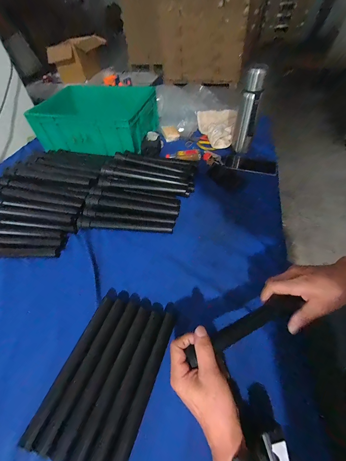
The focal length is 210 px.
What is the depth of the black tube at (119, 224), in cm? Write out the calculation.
Opposite edges: (77, 222), (172, 227)
Physical size ≈ 24.8 cm
Size in the image = √((172 − 77)² + (227 − 222)²) = 95 px
Distance = focal length × physical size / size in the image = 210 × 24.8 / 95 = 54.8 cm
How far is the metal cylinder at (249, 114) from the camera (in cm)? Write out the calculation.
Opposite edges: (258, 64), (238, 154)
Physical size ≈ 29.7 cm
Size in the image = √((258 − 238)² + (154 − 64)²) = 92 px
Distance = focal length × physical size / size in the image = 210 × 29.7 / 92 = 67.8 cm
